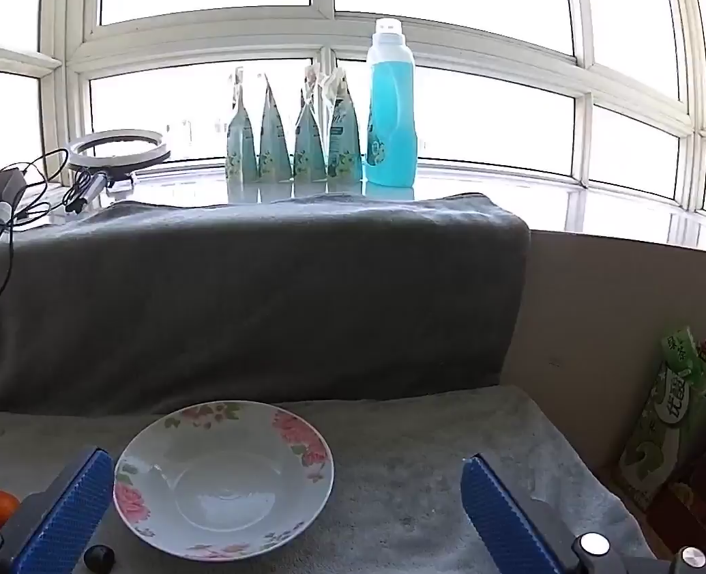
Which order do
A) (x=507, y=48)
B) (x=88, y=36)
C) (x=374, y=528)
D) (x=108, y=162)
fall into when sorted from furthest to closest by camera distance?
(x=507, y=48) > (x=88, y=36) > (x=108, y=162) > (x=374, y=528)

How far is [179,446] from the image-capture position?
1.091 feet

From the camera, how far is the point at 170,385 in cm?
41.6

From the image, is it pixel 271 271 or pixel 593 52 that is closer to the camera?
pixel 271 271

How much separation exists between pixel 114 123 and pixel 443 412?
3.669ft

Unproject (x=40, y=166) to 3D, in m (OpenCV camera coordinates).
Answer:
(-0.805, -0.352, 0.859)

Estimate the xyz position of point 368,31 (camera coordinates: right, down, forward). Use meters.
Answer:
(0.069, -0.691, 0.991)

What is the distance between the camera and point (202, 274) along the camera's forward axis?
0.387m

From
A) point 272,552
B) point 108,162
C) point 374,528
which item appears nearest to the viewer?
point 272,552

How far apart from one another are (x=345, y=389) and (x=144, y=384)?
22.4cm

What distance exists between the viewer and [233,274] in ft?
1.291

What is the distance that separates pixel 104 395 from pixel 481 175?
1.110 metres

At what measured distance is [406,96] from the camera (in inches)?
25.43

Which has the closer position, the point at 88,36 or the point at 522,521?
the point at 522,521

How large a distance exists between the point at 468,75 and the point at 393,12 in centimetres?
28.8

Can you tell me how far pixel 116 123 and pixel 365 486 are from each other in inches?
44.81

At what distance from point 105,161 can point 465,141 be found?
988mm

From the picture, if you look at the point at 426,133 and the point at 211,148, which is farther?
the point at 426,133

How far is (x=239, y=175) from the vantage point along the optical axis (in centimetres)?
73.3

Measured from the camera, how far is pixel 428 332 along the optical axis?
1.482 ft

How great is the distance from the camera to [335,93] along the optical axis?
0.724 metres

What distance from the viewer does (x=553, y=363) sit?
0.522 metres

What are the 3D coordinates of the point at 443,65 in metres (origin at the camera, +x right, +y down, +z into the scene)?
(0.288, -0.652, 1.105)
